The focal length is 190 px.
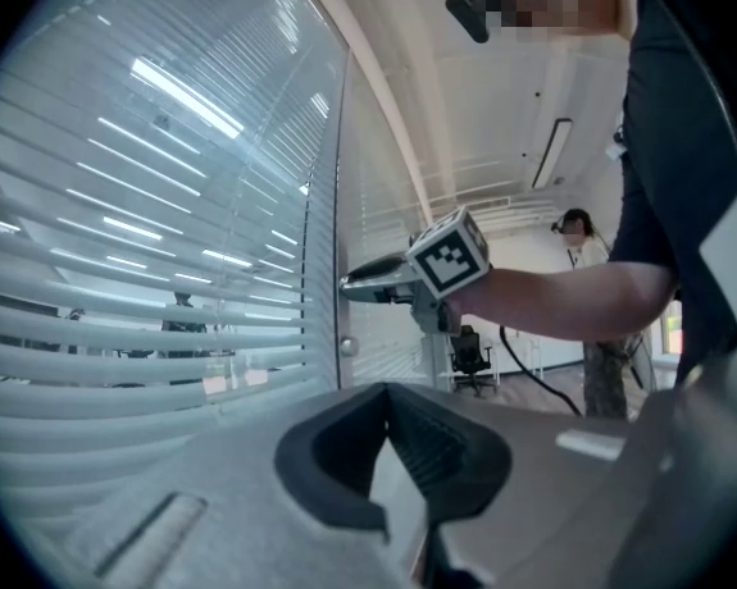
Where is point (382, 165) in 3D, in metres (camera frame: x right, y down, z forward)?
(0.060, -0.579, 0.767)

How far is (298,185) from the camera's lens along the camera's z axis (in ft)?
0.909

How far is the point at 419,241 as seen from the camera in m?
0.197

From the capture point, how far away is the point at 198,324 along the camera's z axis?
0.451 ft

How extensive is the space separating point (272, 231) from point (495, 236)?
12.911ft

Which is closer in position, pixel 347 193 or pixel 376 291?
pixel 376 291

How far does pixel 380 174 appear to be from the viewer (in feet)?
2.297

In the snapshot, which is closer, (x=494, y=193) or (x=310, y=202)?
(x=310, y=202)

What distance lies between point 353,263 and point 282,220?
0.174 meters

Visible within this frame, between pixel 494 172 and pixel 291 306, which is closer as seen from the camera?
pixel 291 306

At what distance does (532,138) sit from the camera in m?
1.727

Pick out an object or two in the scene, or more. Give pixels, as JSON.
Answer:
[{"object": "black office chair", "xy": [468, 350]}]

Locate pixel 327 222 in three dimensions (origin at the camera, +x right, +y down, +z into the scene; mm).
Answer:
(-73, -127, 324)

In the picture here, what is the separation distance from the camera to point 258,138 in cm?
20.5

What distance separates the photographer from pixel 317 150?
329 millimetres

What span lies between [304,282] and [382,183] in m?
0.631

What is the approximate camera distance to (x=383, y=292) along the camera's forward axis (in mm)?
247

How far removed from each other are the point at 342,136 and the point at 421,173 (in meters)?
2.885
